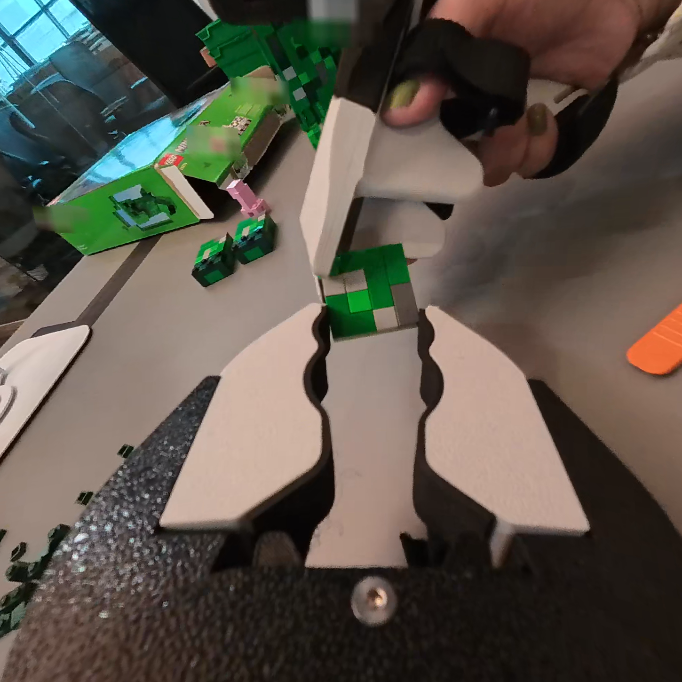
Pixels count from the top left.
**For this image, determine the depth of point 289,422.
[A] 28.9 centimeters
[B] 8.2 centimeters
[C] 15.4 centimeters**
[B]

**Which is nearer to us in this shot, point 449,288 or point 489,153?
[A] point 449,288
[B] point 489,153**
[B]

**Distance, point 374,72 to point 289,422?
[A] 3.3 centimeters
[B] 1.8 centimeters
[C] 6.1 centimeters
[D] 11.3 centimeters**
[D]

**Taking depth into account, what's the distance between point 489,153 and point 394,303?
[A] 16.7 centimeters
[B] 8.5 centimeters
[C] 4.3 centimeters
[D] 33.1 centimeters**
[B]

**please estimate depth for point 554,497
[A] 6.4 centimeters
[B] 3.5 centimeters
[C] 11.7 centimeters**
[A]

